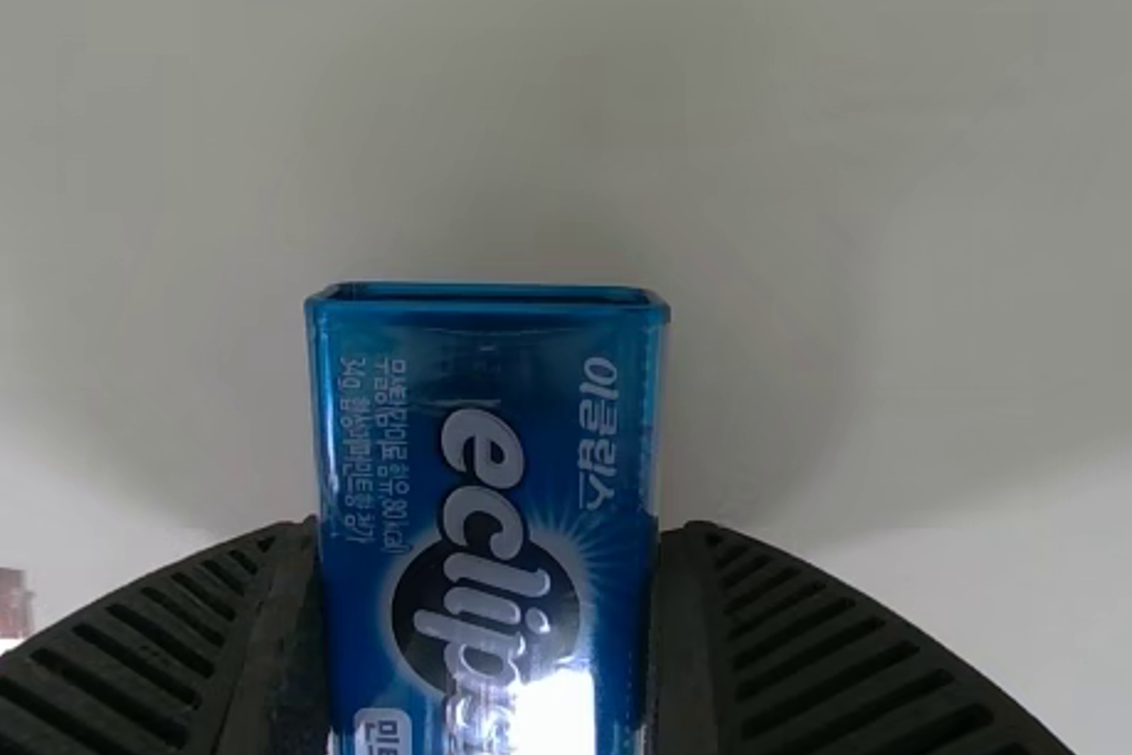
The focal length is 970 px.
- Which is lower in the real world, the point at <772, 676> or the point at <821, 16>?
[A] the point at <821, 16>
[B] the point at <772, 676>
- [A]
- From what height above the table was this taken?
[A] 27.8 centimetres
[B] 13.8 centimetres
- [B]
